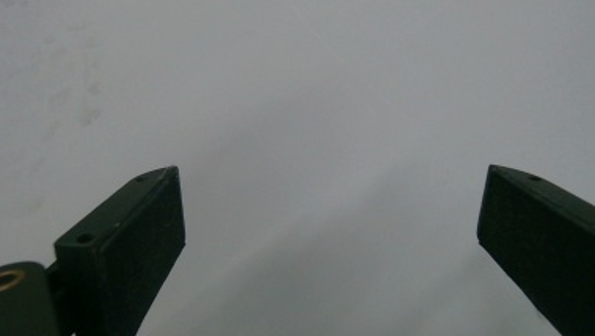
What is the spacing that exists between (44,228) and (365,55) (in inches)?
7.12

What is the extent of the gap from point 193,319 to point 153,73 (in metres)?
0.14

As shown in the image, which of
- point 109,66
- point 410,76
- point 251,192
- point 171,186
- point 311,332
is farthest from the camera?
point 109,66

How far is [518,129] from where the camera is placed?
0.15 metres

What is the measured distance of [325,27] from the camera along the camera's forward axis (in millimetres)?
204

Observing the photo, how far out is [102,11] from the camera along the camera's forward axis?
0.24 m

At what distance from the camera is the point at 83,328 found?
0.06 m

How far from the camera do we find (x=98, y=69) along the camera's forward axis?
20.6 centimetres

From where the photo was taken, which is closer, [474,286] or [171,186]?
[171,186]

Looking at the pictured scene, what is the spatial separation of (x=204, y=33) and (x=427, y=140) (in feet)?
0.49

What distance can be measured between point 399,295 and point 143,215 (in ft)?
0.30

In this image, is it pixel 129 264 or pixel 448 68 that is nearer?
pixel 129 264

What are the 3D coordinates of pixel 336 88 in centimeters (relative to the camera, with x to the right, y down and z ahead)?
(2.1, -4.2, 17.8)

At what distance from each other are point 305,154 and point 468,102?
8.3 cm

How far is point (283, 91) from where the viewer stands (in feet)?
0.59

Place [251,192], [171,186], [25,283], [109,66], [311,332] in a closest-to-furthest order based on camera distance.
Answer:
[25,283] < [171,186] < [311,332] < [251,192] < [109,66]

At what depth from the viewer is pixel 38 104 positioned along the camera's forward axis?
196mm

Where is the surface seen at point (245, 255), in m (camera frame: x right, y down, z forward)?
(-0.021, 0.035, 0.136)

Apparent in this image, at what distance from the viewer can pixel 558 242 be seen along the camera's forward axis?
7.1cm

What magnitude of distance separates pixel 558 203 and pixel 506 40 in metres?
0.15

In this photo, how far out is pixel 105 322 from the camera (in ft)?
0.20

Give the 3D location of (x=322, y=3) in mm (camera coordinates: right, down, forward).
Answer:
(16, -106, 216)

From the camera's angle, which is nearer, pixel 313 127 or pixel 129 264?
pixel 129 264
